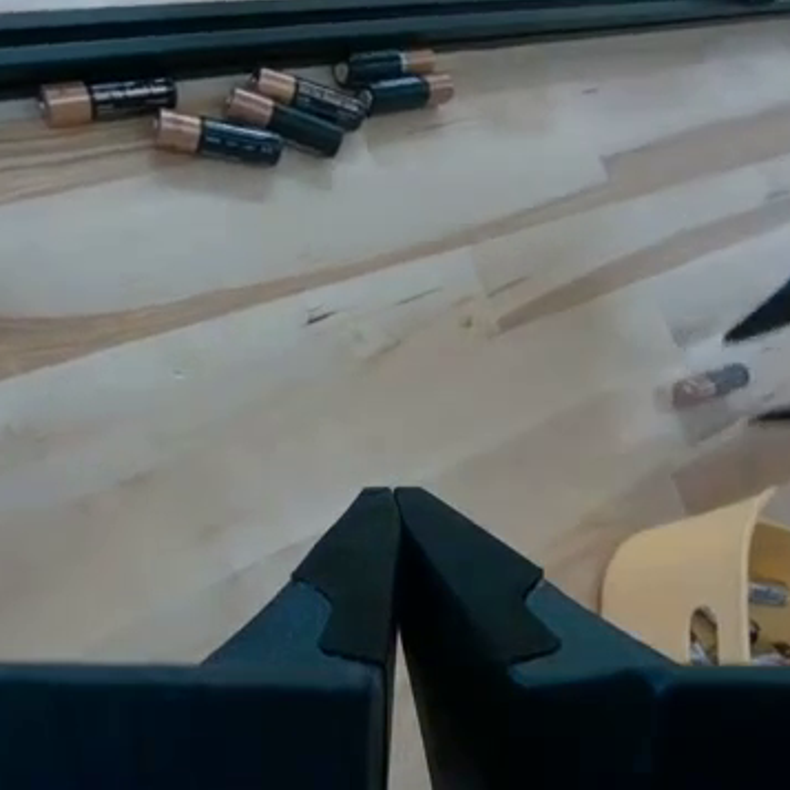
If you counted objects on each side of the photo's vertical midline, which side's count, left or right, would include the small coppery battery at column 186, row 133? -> left
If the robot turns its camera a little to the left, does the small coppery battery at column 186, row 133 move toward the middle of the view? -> yes
